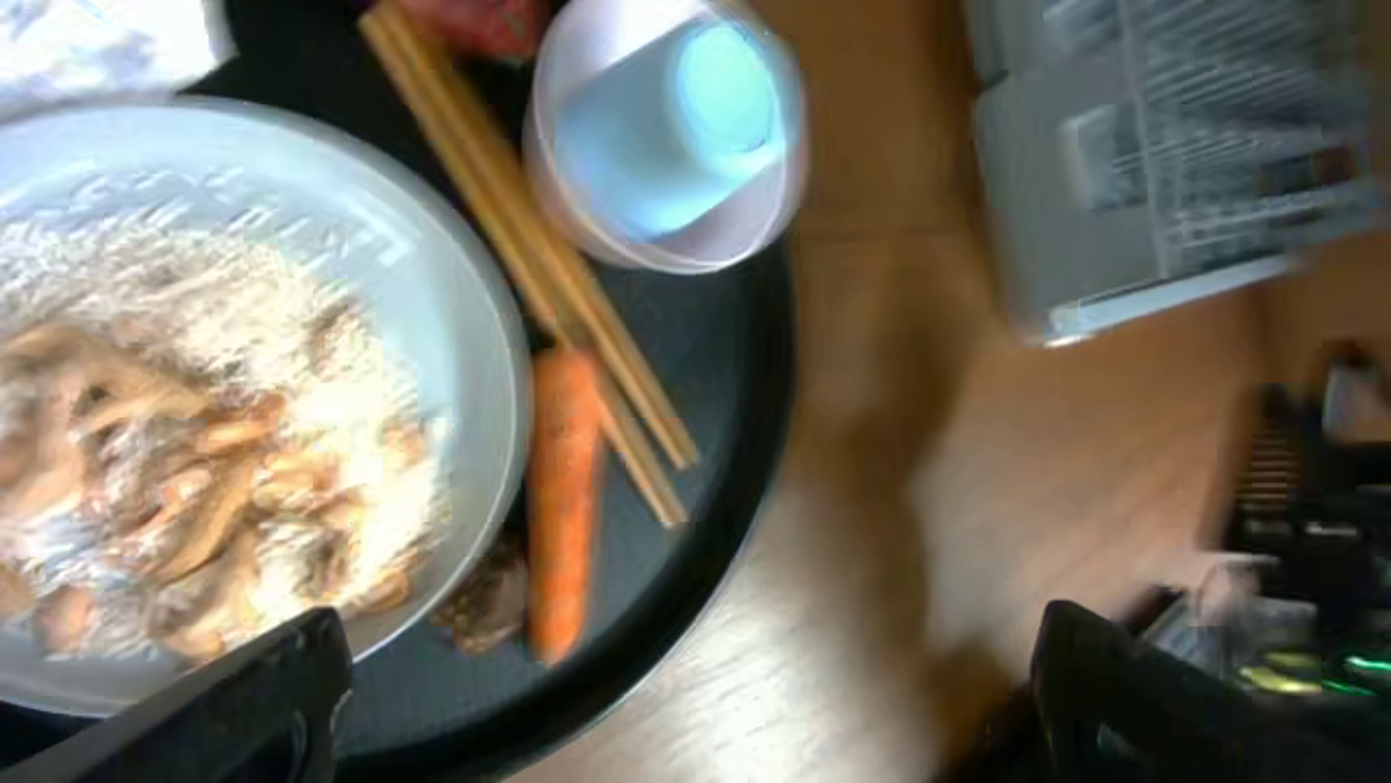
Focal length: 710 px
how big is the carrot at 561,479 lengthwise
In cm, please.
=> ~12 cm
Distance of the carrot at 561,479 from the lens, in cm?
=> ~28 cm
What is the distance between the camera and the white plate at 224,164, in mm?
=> ~235 mm
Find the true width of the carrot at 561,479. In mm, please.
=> ~25 mm
